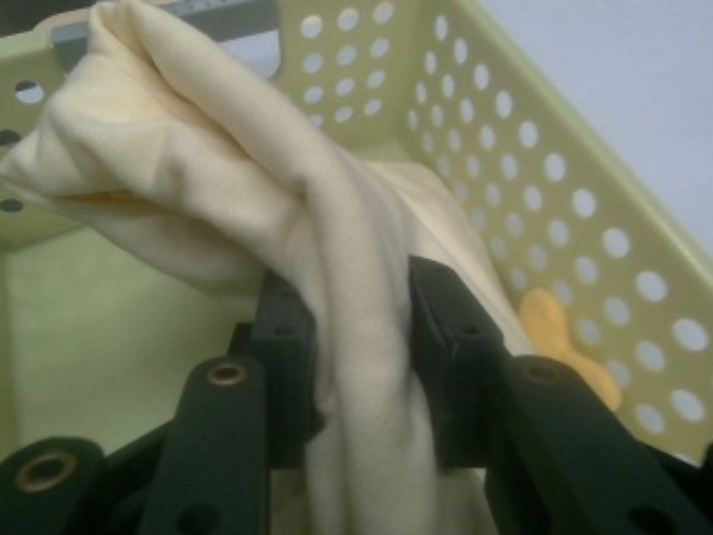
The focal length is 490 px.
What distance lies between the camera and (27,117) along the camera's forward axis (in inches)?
6.43

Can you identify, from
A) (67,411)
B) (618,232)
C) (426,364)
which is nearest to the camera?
(426,364)

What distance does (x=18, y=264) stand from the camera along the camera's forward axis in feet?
0.644

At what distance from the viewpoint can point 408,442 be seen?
0.080m

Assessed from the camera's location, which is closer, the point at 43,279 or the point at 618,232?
the point at 618,232

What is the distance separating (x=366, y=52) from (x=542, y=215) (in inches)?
3.91

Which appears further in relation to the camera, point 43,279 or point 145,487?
point 43,279

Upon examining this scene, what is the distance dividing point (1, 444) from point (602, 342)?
0.660 ft

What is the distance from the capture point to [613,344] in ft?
0.516

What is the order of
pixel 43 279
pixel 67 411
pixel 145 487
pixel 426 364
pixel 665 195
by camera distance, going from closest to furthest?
pixel 145 487 < pixel 426 364 < pixel 67 411 < pixel 43 279 < pixel 665 195

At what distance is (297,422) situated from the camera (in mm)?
79

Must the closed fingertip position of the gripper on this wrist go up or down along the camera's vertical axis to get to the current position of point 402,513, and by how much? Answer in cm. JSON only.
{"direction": "down", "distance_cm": 3.2}

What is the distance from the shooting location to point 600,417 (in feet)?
0.211

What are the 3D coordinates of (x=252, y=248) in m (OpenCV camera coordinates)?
(-0.020, -0.004, 0.092)

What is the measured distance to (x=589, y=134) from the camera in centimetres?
14.9

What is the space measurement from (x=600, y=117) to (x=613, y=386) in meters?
0.173

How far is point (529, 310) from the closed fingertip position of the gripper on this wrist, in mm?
94

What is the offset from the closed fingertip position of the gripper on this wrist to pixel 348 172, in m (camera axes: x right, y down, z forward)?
(0.000, -0.025, -0.026)

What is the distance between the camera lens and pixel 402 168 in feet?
0.726

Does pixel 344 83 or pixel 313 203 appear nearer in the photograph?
pixel 313 203

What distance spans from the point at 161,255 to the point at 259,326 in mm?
40

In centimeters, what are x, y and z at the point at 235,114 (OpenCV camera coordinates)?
(-2.2, -2.8, 8.5)

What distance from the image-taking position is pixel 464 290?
0.308 feet

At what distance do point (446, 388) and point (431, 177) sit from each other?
0.504ft

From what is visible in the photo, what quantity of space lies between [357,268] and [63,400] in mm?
151

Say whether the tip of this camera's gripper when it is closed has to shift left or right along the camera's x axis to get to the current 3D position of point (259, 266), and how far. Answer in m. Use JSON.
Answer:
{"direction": "left", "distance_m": 0.020}

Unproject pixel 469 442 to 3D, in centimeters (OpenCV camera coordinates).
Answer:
(1.8, 2.8, 8.1)
